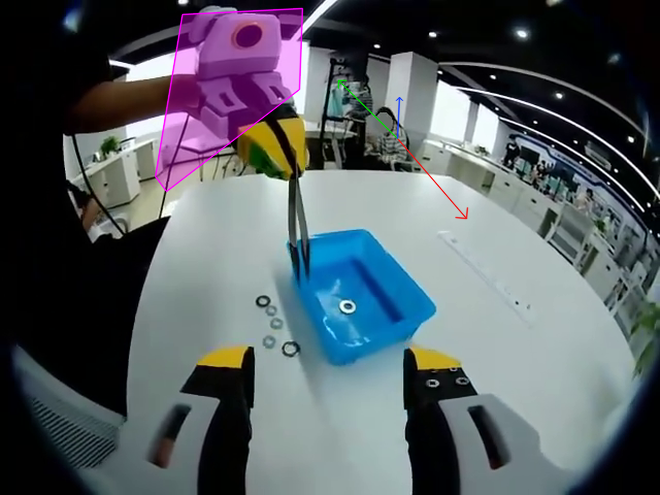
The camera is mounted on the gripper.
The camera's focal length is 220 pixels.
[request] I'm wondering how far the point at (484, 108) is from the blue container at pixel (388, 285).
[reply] 6448 millimetres.
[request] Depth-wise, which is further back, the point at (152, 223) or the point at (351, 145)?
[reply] The point at (351, 145).
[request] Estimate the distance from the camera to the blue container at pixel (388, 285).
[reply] 280 millimetres.
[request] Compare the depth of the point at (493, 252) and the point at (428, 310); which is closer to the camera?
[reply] The point at (428, 310).
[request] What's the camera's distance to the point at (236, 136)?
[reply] 124 millimetres.
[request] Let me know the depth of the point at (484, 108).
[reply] 3699 millimetres.
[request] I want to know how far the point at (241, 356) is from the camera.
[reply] 91 millimetres.
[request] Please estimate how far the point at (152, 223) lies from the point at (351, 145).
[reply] 2078 millimetres.
